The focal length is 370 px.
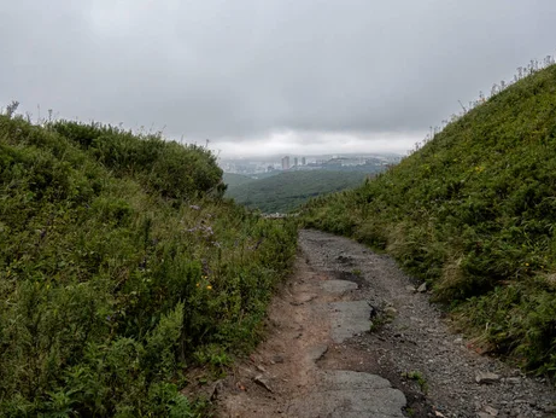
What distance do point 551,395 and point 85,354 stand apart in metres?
4.31

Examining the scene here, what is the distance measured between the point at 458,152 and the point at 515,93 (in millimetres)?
3696

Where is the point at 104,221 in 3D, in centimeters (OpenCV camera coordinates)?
(-300, 22, 654)

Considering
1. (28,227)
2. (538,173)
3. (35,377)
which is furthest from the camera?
(538,173)

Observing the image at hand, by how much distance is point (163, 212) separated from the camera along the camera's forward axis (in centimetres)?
868

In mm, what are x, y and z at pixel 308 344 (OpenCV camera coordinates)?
(419, 1865, 5107)

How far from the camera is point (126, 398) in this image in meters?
2.64

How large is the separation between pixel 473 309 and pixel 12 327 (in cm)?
565

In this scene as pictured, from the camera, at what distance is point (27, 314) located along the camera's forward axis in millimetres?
2790

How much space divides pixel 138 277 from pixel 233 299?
1251 millimetres

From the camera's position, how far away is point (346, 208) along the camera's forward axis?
16.1 m

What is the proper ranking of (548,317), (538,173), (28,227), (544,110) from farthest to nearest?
(544,110) → (538,173) → (28,227) → (548,317)

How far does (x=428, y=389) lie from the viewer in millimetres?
4033

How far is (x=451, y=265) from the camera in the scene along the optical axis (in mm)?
6590

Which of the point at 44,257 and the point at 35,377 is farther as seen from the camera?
the point at 44,257

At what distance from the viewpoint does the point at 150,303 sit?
13.6 feet

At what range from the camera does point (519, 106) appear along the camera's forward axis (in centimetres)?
1196

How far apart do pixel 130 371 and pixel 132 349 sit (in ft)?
0.78

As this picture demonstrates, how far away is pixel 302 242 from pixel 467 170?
5.79 m

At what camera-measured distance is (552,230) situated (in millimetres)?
5777

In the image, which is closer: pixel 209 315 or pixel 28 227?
pixel 209 315

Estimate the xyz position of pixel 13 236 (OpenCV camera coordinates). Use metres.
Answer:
(-3.42, 0.35, 4.92)

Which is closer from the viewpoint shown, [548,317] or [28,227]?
[548,317]
